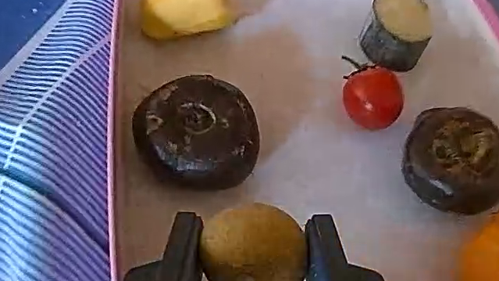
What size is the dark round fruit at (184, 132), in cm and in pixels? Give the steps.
Real size ≈ 4.4 cm
Opposite edges: (133, 132), (258, 132)
Size in pixels = 258 − 133 = 125 px
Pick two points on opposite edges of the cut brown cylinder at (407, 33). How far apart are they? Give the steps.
Real size ≈ 3.1 cm
Opposite edges: (369, 19), (429, 41)
Size in pixels = √((429 − 369)² + (41 − 19)²) = 64 px
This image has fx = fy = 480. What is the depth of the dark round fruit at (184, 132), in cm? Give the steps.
Distance from the camera = focal length × real size ÷ size in pixels = 480 × 4.4 ÷ 125 = 16.9 cm
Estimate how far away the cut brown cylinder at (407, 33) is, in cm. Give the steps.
Distance from the camera = focal length × real size ÷ size in pixels = 480 × 3.1 ÷ 64 = 23.2 cm
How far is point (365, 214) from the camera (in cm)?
18.0
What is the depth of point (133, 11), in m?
0.215
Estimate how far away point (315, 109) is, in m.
0.208
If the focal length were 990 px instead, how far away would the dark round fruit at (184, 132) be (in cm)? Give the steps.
Distance from the camera = focal length × real size ÷ size in pixels = 990 × 4.4 ÷ 125 = 34.8 cm
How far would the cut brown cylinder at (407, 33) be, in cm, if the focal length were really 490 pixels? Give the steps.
Distance from the camera = focal length × real size ÷ size in pixels = 490 × 3.1 ÷ 64 = 23.7 cm
